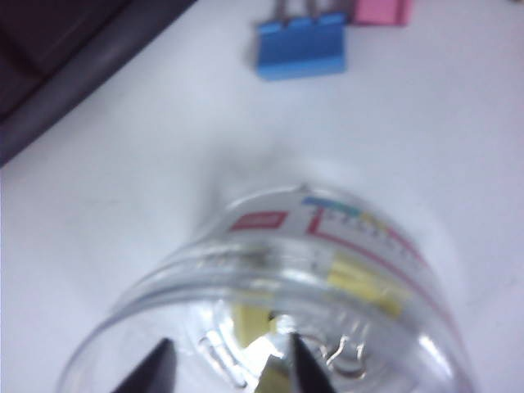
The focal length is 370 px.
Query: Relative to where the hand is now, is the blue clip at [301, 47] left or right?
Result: right
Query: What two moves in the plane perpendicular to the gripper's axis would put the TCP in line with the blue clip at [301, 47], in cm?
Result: right: 1.8, up: 6.6
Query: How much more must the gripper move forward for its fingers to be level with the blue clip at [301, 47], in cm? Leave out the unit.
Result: 4.7
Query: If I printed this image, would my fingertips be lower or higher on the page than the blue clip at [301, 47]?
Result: lower
